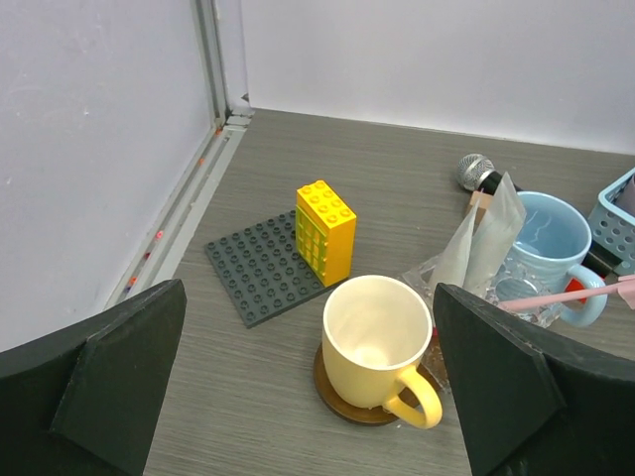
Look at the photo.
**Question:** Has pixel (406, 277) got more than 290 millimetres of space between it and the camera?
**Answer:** yes

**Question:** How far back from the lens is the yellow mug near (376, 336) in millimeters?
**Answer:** 389 millimetres

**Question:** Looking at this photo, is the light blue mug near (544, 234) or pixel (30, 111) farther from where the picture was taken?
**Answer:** the light blue mug near (544, 234)

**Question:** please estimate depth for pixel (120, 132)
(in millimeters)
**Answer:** 500 millimetres

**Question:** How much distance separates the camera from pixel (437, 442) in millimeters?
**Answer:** 381 millimetres

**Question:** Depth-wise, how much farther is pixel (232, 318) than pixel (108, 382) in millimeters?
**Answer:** 367 millimetres

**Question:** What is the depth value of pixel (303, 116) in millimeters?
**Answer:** 725 millimetres

